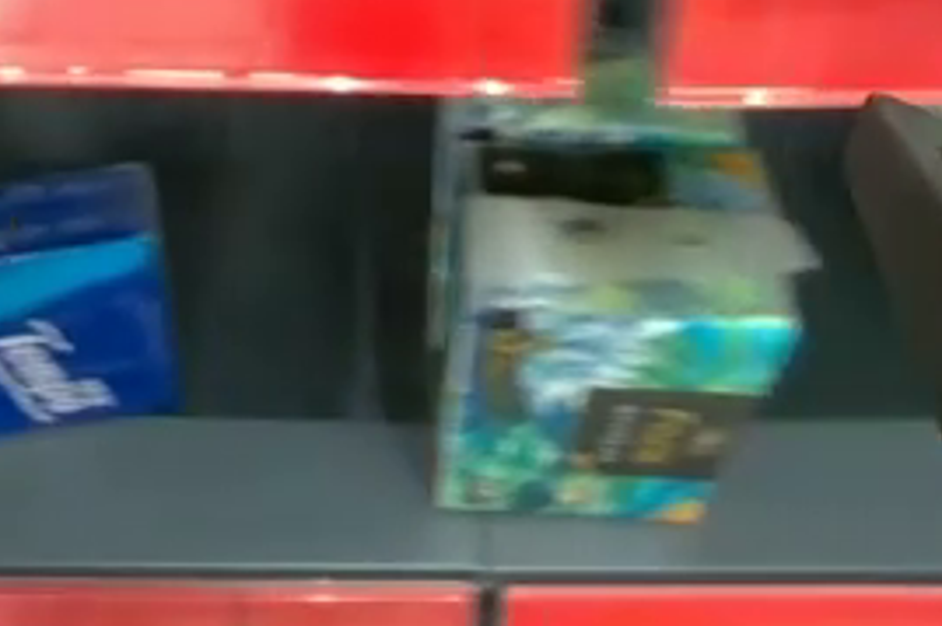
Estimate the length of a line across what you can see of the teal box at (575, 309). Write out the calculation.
Real size ~ 14.1 cm
Endpoints: (454, 303), (801, 321)
Apparent size = sqrt((801 - 454)**2 + (321 - 303)**2) = 347 px
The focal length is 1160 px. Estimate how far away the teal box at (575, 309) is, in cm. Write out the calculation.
Depth = focal length * real size / apparent size = 1160 * 14.1 / 347 = 47.1 cm
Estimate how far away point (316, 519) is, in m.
0.627
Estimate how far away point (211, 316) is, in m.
0.708
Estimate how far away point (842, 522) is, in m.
0.625
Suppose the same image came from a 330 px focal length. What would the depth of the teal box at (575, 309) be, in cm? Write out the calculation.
Depth = focal length * real size / apparent size = 330 * 14.1 / 347 = 13.4 cm
